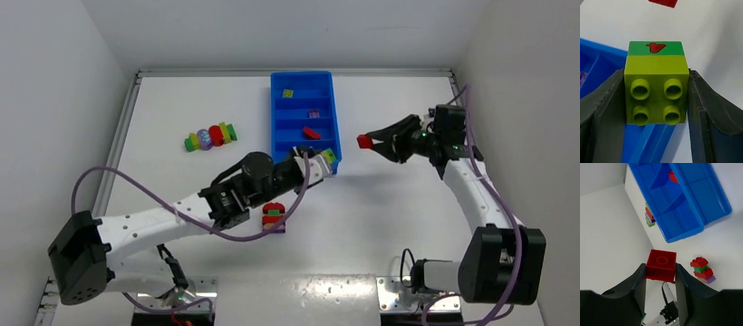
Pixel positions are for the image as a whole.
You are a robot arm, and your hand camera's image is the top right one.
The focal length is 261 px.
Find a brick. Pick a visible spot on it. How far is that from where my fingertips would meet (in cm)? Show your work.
Where the fingertips would meet: at (657, 75), depth ~ 14.9 cm
Brick: at (656, 94), depth ~ 12.7 cm
Forward = object depth - fingertip depth = 12.7 - 14.9 = -2.2 cm
Right of the fingertips ~ 0.1 cm
Down from the fingertips ~ 0.7 cm
Total distance = sqrt(forward**2 + right**2 + down**2) = sqrt((-2.2)**2 + 0.1**2 + 0.7**2) = 2.3 cm
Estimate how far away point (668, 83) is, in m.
0.123
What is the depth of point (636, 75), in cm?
12.3
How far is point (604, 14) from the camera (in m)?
0.618
